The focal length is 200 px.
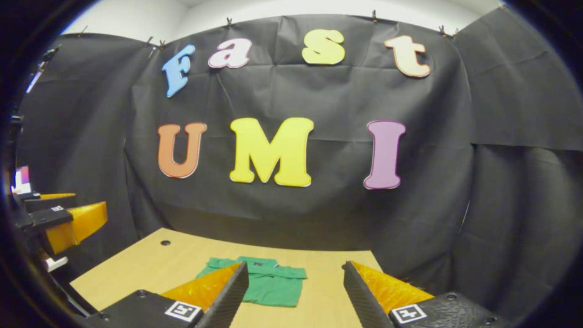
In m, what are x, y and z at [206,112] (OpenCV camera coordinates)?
(-0.409, -0.287, 0.858)

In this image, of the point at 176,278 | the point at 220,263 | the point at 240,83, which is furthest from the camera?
the point at 240,83

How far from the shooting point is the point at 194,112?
86.4 centimetres

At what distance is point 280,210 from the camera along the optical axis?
0.809 meters

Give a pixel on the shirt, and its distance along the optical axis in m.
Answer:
(269, 281), 0.592 m

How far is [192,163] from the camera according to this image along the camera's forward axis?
2.814 ft

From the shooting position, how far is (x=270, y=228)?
832 mm

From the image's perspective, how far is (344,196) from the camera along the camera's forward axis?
2.504ft

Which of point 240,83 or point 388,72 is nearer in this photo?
point 388,72

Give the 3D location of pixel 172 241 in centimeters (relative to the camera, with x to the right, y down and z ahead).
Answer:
(-60.1, 42.2, 78.4)

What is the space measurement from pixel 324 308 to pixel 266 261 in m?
0.350

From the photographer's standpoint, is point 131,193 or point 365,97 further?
point 131,193

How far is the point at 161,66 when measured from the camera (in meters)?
0.875

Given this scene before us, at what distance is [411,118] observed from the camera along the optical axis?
0.677 m

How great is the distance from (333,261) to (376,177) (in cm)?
45.0

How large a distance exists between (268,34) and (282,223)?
1055 mm

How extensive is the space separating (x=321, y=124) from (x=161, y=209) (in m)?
0.948

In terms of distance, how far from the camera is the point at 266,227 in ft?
2.733
